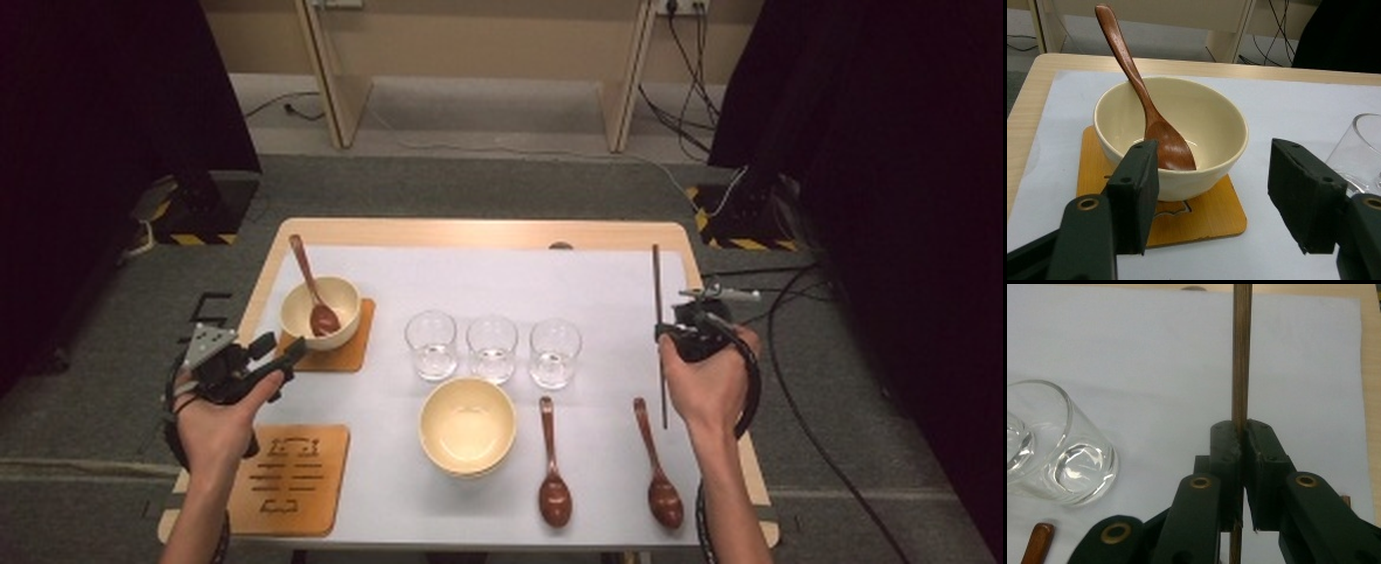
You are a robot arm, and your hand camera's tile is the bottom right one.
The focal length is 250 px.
Seen from the camera, the spot at pixel <1070, 503> lies at a depth of 0.213 meters.
Measured from the camera, the closer of the chopsticks at <1239, 354> and the spot at pixel <1091, 432> is the chopsticks at <1239, 354>.
The camera depth at the spot at pixel <1081, 429> is 0.173 meters.
The distance between the lens and the spot at pixel <1166, 372> is 0.278 meters.
Measured from the camera, the spot at pixel <1193, 548> is 0.049 meters away.
From the viewpoint of this photo, the spot at pixel <1094, 391> is 0.279 meters away.
Straight-line distance, the chopsticks at <1239, 354> to the spot at pixel <1091, 432>: 0.145 meters.
